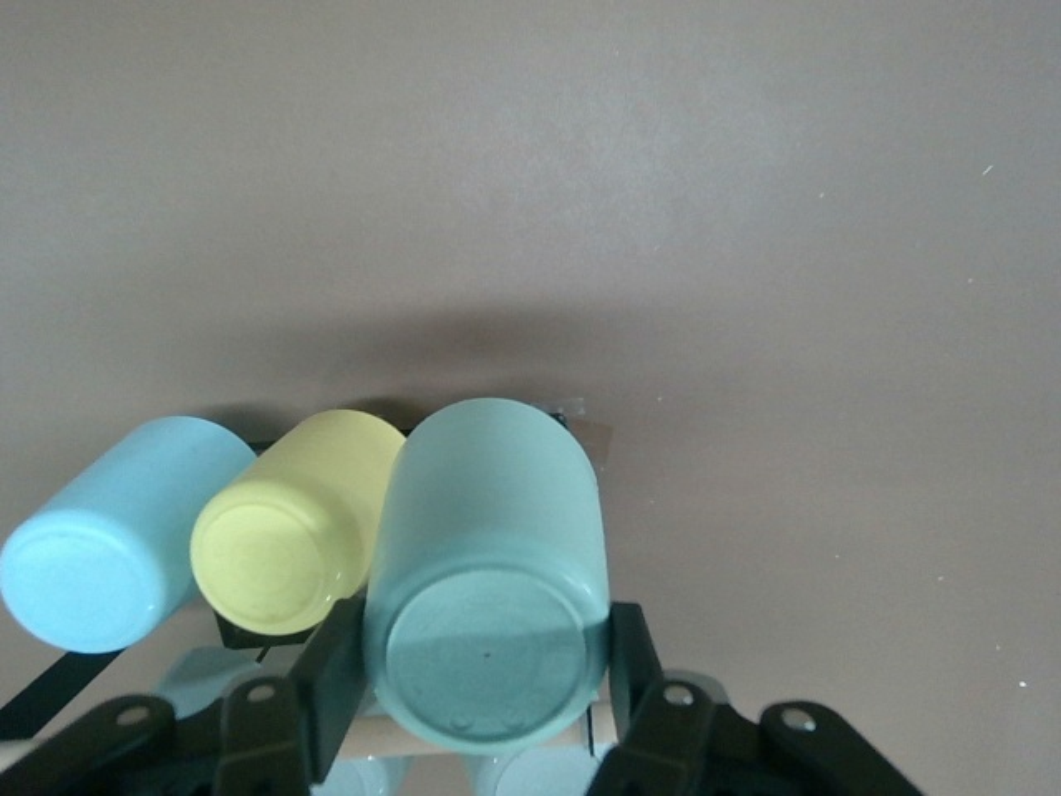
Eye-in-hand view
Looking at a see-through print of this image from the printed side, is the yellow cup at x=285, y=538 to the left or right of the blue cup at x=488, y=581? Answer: left
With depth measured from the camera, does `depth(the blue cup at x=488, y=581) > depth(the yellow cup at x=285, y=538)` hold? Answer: no
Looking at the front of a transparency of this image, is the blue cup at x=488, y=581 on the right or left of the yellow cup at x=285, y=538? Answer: right
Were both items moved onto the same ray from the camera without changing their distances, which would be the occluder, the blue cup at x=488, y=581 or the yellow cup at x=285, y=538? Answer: the blue cup
